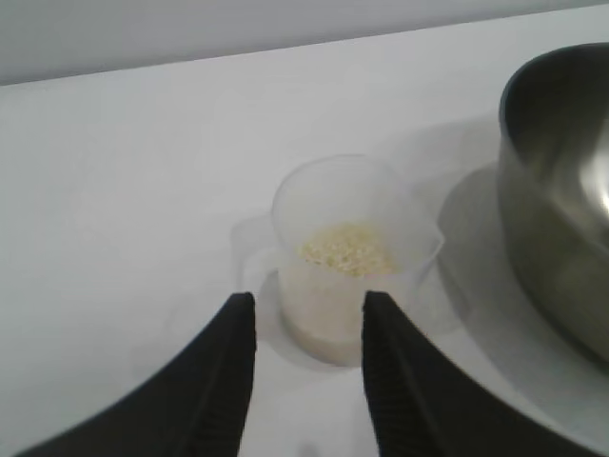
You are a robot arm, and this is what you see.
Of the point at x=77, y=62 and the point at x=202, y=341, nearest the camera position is the point at x=202, y=341.
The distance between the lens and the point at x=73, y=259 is 27 cm.
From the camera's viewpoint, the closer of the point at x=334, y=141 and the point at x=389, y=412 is the point at x=389, y=412.
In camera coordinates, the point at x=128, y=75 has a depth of 41 cm.
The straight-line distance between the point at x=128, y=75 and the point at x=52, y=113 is 7 cm.
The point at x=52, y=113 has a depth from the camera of 37 cm.
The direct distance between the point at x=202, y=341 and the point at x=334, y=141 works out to 27 cm.
